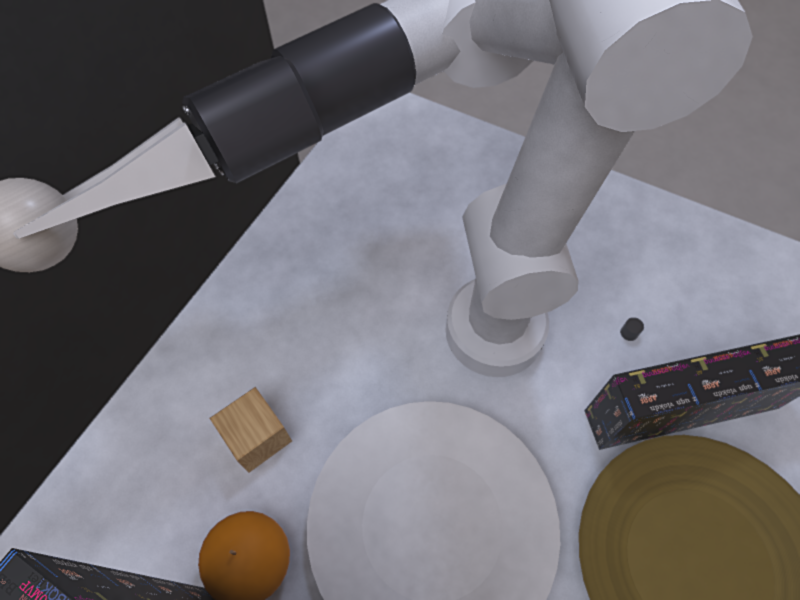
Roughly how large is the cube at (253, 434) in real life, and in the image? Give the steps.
Real span ≈ 6.0 cm
Opposite edges: (232, 402), (269, 457)
Span in pixels = √((269 - 232)² + (457 - 402)²) = 66 px
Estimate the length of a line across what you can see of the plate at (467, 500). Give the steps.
Real span ≈ 20.5 cm
Opposite edges: (310, 500), (554, 500)
Span in pixels = 554 - 310 = 244 px
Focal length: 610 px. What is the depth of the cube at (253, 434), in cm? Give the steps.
Depth = focal length × real span / span in pixels = 610 × 6.0 / 66 = 55.5 cm
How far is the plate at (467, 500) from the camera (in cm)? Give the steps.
Depth = focal length × real span / span in pixels = 610 × 20.5 / 244 = 51.2 cm
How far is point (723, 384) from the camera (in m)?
0.478
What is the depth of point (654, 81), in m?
0.280
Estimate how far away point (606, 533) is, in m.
0.502
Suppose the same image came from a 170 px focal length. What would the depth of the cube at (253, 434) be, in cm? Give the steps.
Depth = focal length × real span / span in pixels = 170 × 6.0 / 66 = 15.5 cm
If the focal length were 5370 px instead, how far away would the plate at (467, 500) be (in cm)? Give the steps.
Depth = focal length × real span / span in pixels = 5370 × 20.5 / 244 = 451.2 cm
